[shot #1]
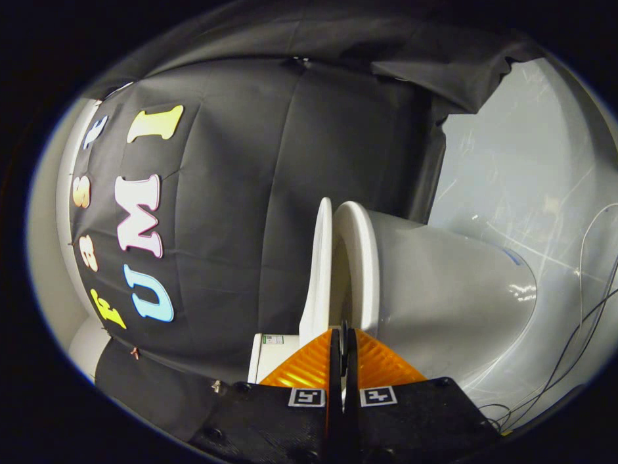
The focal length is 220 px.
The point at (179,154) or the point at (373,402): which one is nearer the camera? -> It looks like the point at (373,402) is nearer.
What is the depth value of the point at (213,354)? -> Close to 85.8 cm.
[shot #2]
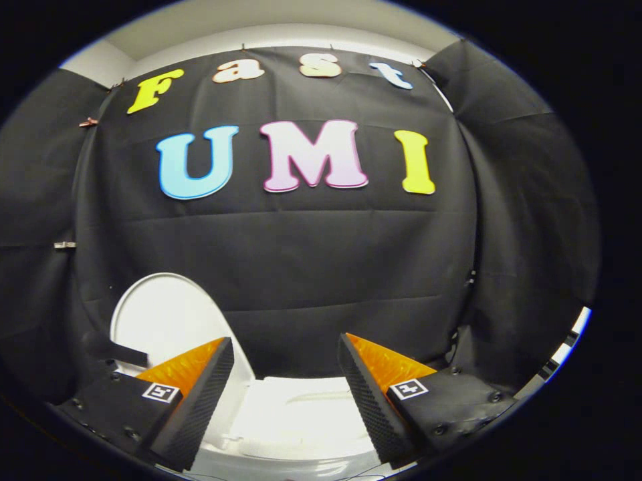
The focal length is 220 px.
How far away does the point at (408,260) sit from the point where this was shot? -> 77.7 cm from the camera.
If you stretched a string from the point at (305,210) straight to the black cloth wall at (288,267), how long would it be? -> Approximately 22.0 cm.
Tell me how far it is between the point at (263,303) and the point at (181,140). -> 76.1 cm or so.
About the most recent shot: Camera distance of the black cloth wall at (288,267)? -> 70.2 cm or so.
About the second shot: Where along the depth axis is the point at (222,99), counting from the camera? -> About 64.4 cm.
